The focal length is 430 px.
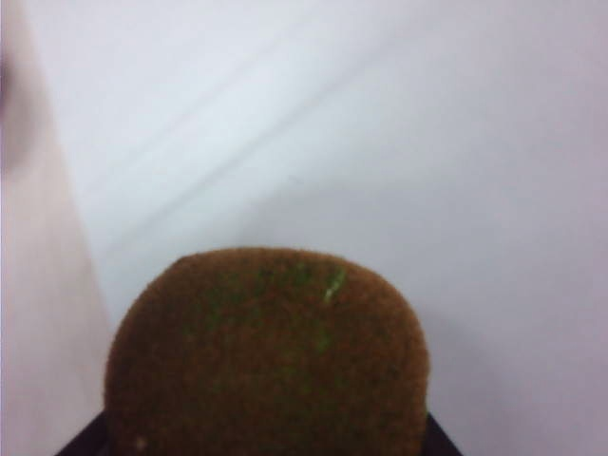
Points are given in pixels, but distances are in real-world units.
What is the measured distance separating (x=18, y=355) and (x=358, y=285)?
166 millimetres

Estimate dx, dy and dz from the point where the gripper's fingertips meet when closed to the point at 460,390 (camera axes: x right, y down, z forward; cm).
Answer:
(5.1, 0.8, 2.5)

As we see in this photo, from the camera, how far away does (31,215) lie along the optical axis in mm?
184

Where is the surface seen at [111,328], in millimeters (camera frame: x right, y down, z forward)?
(-75, 38, 164)

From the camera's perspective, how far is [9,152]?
19.3 centimetres

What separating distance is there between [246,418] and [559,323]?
0.09m

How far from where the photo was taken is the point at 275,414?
2.88 inches

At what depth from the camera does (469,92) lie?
5.04 inches

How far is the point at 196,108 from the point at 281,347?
0.11 m

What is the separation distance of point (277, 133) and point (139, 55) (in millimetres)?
72

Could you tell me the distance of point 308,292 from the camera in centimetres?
8.3

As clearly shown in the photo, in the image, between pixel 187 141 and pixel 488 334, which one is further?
pixel 187 141

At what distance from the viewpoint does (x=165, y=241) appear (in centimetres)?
15.9

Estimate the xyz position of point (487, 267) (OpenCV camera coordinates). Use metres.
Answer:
(0.050, 0.011, 0.122)

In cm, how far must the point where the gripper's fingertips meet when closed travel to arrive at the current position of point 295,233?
5.8

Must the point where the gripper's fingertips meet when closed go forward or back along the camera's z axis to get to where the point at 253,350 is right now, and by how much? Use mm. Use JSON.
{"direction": "back", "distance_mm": 19}

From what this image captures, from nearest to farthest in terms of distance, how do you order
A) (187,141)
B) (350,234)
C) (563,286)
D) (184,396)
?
(184,396)
(563,286)
(350,234)
(187,141)

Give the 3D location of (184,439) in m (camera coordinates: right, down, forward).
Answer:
(-0.021, 0.035, 0.072)

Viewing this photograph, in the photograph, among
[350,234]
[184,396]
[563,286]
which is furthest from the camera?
[350,234]

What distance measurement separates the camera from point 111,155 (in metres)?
0.17

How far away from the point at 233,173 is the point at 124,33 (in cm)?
8.0

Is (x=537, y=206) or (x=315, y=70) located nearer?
(x=537, y=206)

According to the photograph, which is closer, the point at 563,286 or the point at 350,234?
the point at 563,286

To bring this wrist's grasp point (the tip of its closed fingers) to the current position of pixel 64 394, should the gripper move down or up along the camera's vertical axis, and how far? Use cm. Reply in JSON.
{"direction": "down", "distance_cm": 2.8}

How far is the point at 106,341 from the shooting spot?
164 millimetres

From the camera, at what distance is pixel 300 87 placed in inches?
5.80

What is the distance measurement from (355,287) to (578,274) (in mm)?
69
